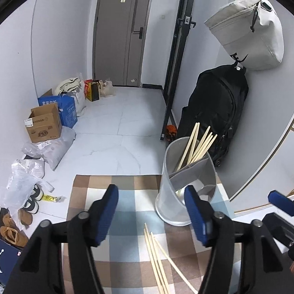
Checking the grey utensil holder at pixel <184, 181> against the surface at <151, 198>, the one with less depth is the grey utensil holder at pixel <184, 181>.
Of the checked cloth at pixel <124, 203> and the black backpack at pixel <214, 113>, the one nearer the lens is the checked cloth.
The depth of the surface at <166, 252> is 9.3 in.
From where the picture was taken, the surface at <50, 210> is about 24.3 in away.
The actual distance between the black backpack at pixel <214, 113> and the grey utensil holder at pixel <184, 181> is close to 10.3 in.
The estimated depth of the surface at <138, 37> from the camera is 67.9 in.
The actual distance between the checked cloth at pixel <124, 203> and the surface at <138, 37> is close to 93.0 in.
